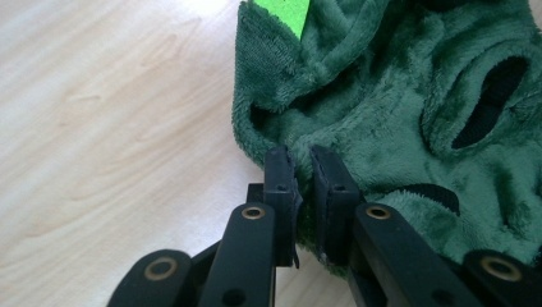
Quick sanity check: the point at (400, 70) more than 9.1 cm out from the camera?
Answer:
Yep.
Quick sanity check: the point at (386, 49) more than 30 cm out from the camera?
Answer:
Nope.
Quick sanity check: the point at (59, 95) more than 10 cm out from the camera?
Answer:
Yep.
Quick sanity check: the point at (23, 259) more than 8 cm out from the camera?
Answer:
Yep.
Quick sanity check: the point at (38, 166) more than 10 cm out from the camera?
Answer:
Yep.
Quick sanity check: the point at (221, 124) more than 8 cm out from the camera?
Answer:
Yep.
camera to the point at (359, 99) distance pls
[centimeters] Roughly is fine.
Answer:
12
